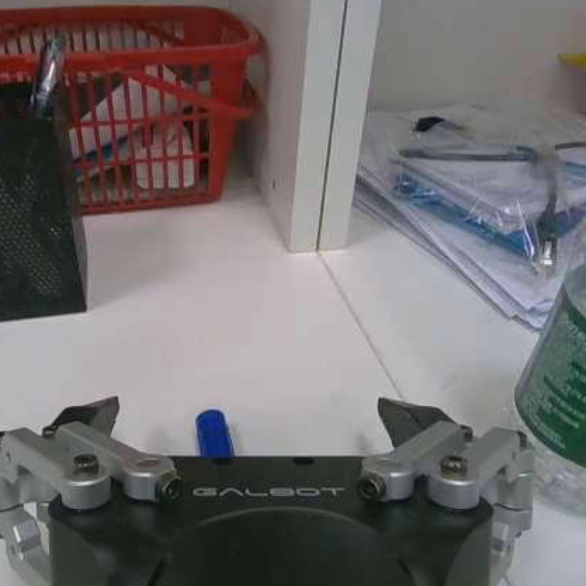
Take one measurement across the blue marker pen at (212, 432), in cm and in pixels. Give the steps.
Actual size ≈ 1.4 cm
Edge pixels: (196, 432), (231, 432)
Apparent size = 231 − 196 = 35 px
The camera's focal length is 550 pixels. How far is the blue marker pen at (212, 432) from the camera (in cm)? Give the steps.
Distance from the camera = focal length × actual size ÷ apparent size = 550 × 1.4 ÷ 35 = 22.0 cm
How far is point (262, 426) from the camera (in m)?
0.244
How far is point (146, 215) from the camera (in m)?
0.402
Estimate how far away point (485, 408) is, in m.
0.252
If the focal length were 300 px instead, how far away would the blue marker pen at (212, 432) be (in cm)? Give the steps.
Distance from the camera = focal length × actual size ÷ apparent size = 300 × 1.4 ÷ 35 = 12.0 cm
